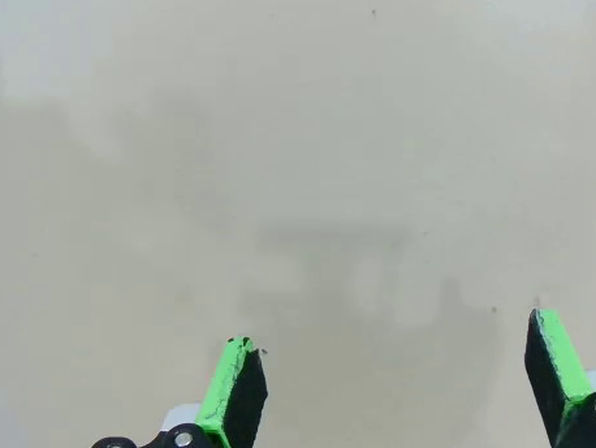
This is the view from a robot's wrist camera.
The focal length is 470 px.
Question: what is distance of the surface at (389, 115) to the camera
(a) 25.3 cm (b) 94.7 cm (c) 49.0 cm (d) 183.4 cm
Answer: (a)

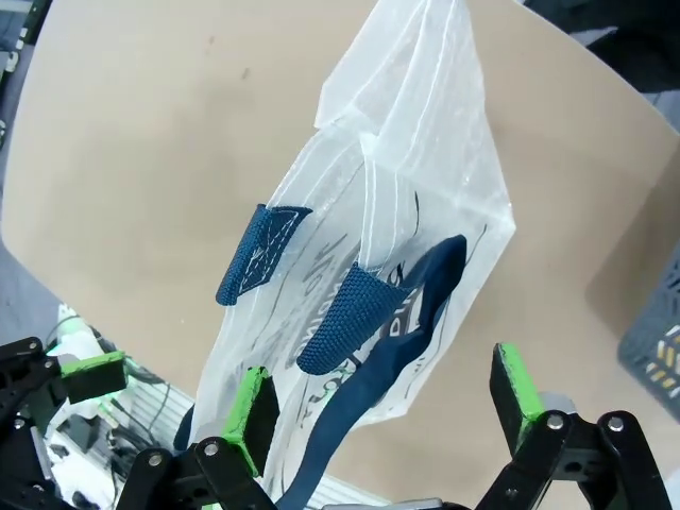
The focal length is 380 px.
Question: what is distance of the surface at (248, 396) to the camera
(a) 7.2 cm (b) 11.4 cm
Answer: (b)

